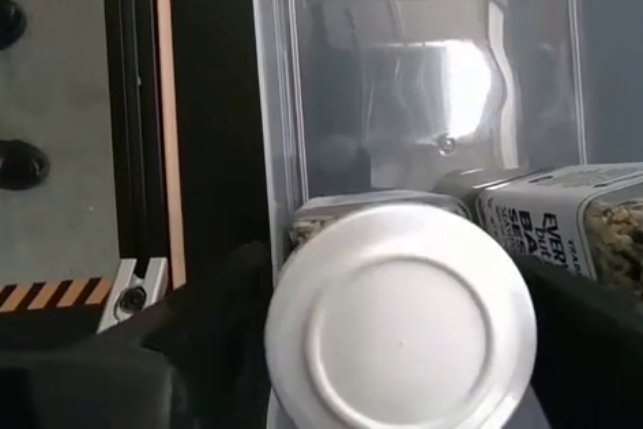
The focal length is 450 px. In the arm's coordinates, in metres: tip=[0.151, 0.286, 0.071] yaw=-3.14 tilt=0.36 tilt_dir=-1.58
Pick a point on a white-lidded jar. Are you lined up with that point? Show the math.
White-lidded jar: pixel (399, 327)
Going straight down, the gripper lands at: (380, 262)
Error right in the picture ≈ 0.000 m
Error up in the picture ≈ -0.005 m
Picture right, in the arm's axes = (cos(yaw), sin(yaw)) = (cos(-3.14), sin(-3.14)) = (-1.000, -0.002)
Picture up, in the arm's axes = (-sin(yaw), cos(yaw)) = (0.002, -1.000)
Move = error right * picture right + error up * picture up = 0.000 * (-1.000, -0.002) + (-0.005) * (0.002, -1.000) = (0.000, 0.005) m
Goal = tip + move = (0.151, 0.286) + (0.000, 0.005) = (0.151, 0.291) m
Distance to move = sqrt(0.000^2 + 0.005^2) = 0.005 m
Lined up (within 0.02 m)? 0.005 < 0.02, so yes
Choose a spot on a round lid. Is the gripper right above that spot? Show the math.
Round lid: pixel (309, 278)
Going straight down, the gripper lands at: (380, 262)
Error right in the picture ≈ -0.015 m
Error up in the picture ≈ 0.003 m
Picture right, in the arm's axes = (cos(yaw), sin(yaw)) = (cos(-3.14), sin(-3.14)) = (-1.000, -0.002)
Picture up, in the arm's axes = (-sin(yaw), cos(yaw)) = (0.002, -1.000)
Move = error right * picture right + error up * picture up = -0.015 * (-1.000, -0.002) + 0.003 * (0.002, -1.000) = (0.015, -0.003) m
Goal = tip + move = (0.151, 0.286) + (0.015, -0.003) = (0.166, 0.283) m
Distance to move = sqrt(0.015^2 + (-0.003)^2) = 0.015 m
Lined up (within 0.02 m)? 0.015 < 0.02, so yes
